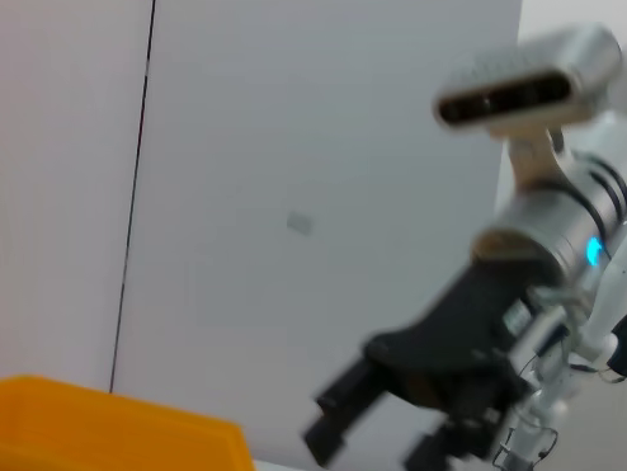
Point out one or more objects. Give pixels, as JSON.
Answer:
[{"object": "yellow can", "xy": [71, 461]}]

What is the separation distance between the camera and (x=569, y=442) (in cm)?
239.8

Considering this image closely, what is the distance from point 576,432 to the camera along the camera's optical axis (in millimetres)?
2392

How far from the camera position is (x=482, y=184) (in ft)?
2.663

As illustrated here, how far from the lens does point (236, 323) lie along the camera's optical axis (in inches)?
33.55

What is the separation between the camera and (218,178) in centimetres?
86.1

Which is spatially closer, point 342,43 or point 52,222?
point 52,222

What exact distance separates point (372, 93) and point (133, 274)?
335 millimetres

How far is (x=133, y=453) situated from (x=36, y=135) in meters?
0.311

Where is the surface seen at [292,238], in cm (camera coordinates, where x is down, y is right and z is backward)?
(0.3, -2.3, -84.3)

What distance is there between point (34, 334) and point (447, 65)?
1.612 ft

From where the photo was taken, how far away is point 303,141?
0.843m

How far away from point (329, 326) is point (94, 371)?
0.859ft

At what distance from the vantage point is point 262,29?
2.802 feet

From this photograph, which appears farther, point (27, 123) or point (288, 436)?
point (288, 436)

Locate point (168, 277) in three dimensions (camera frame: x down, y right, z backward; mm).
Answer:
(48, -165, -869)

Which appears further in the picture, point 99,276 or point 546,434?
point 546,434

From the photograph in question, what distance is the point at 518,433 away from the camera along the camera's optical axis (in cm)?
191.9
